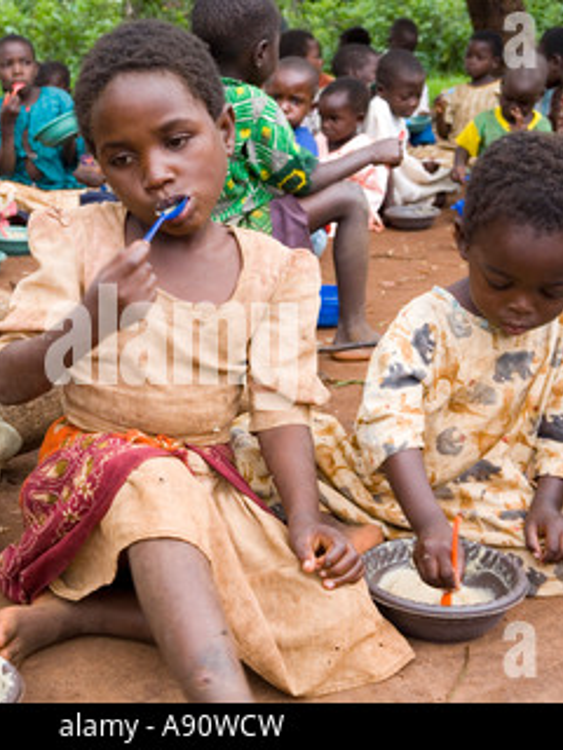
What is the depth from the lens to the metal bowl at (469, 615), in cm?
193.8
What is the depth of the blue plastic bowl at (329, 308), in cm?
408.6
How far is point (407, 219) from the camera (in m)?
5.852
